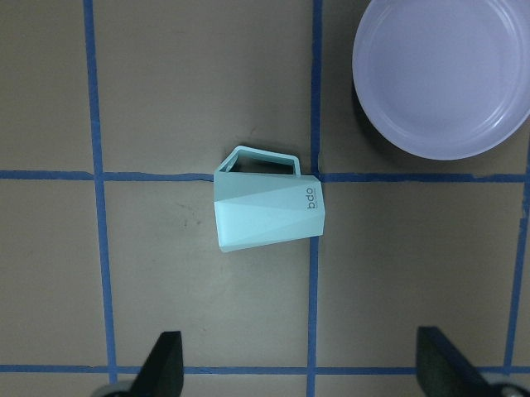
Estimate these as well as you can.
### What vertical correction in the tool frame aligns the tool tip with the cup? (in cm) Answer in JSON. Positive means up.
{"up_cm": 1.6}

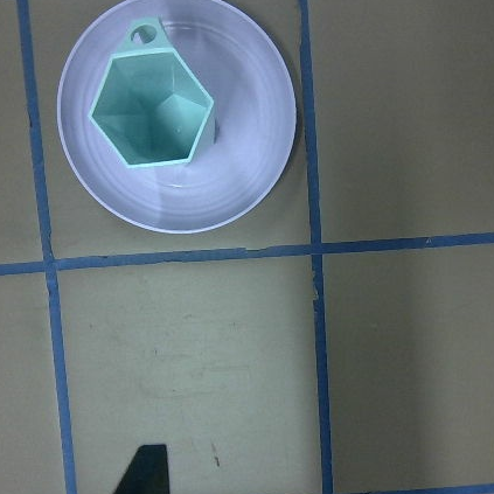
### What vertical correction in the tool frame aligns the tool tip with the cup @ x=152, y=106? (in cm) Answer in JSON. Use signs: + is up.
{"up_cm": 15.3}

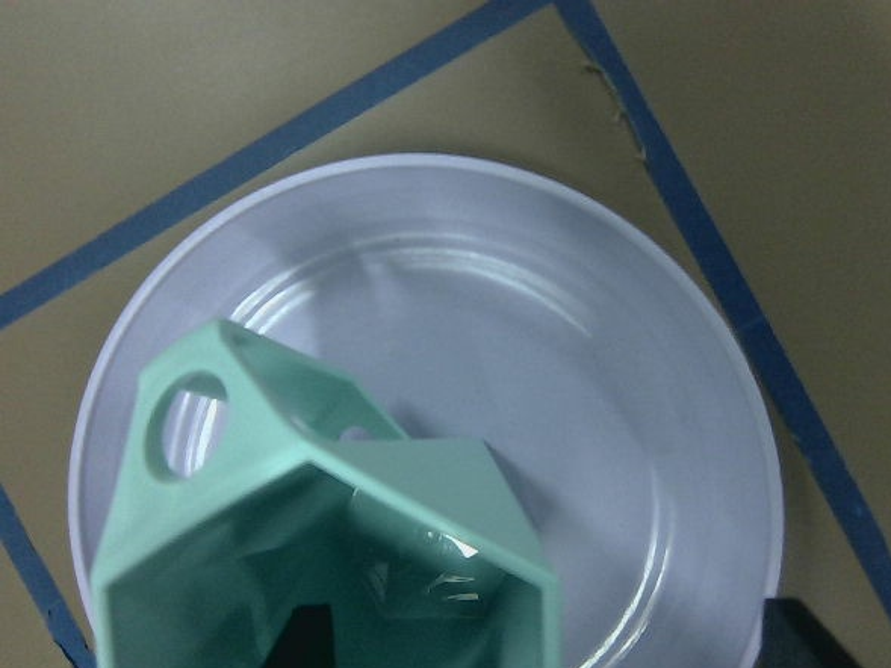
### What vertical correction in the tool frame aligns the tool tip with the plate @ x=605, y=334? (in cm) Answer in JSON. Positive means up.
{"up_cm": 6.1}

